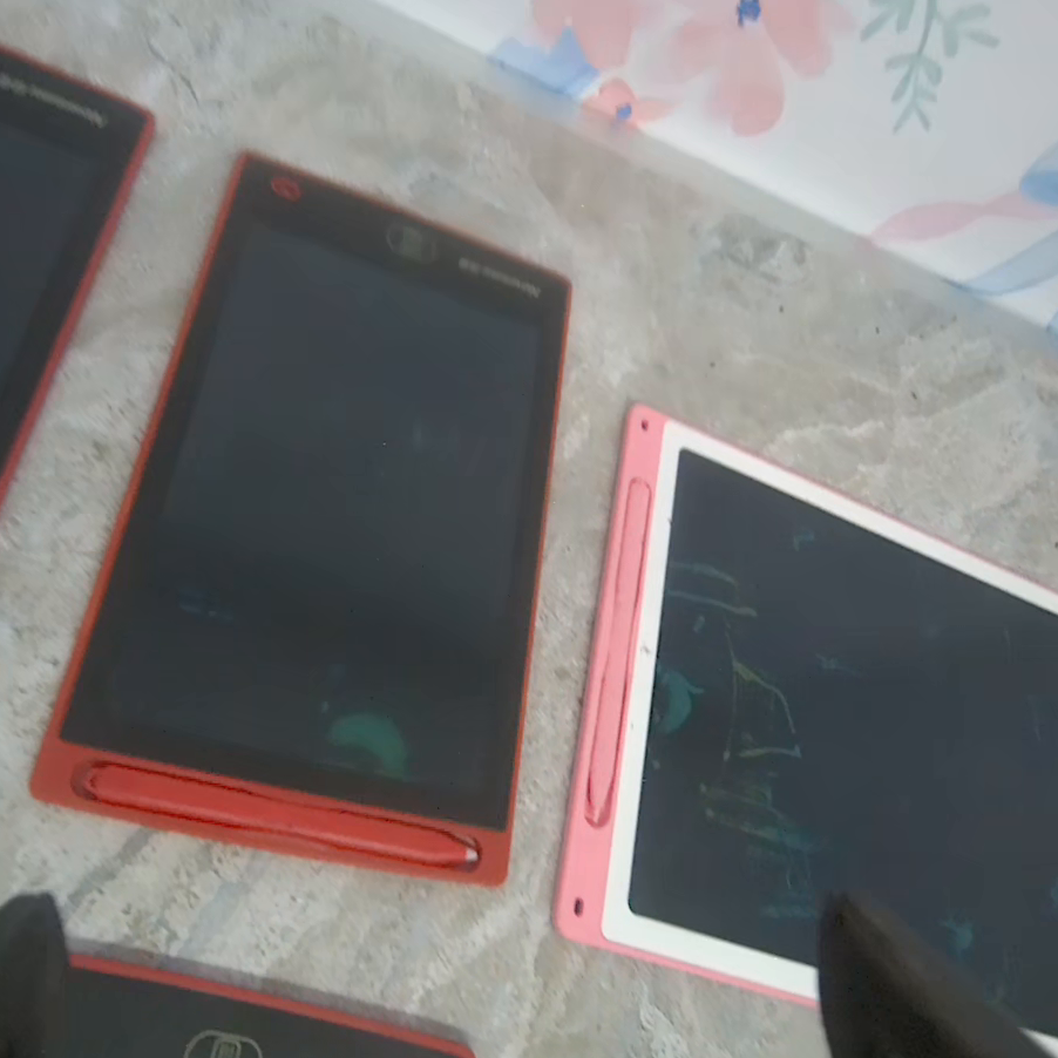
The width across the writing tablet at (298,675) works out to 13.9 cm.
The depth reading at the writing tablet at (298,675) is 24.6 cm.
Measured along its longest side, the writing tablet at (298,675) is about 22.1 cm.
